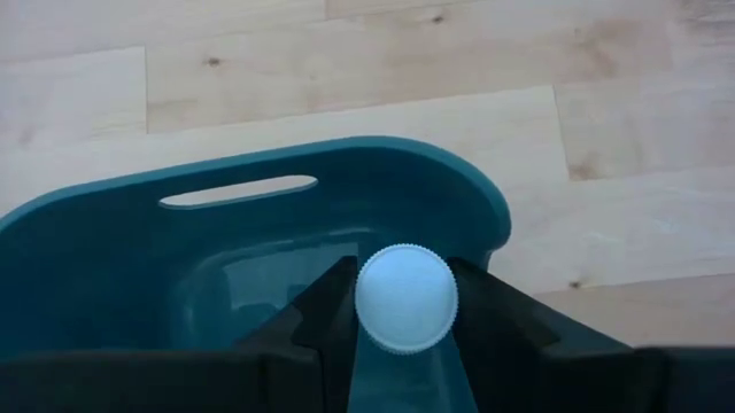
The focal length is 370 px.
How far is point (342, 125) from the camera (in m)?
0.174
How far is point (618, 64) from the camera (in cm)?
17.3
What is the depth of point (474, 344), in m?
0.083
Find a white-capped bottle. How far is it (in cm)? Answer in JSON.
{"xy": [404, 297], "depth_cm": 9.4}
